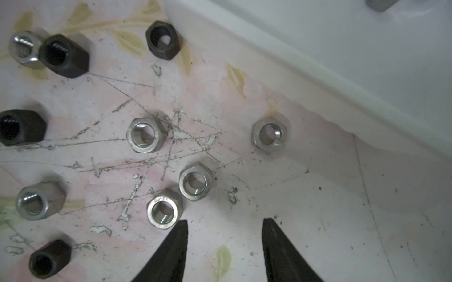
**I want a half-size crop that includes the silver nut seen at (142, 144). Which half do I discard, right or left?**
Right

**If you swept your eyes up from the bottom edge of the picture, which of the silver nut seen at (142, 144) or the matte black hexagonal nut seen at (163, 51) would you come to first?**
The silver nut

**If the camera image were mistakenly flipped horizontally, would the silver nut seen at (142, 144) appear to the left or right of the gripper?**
Right

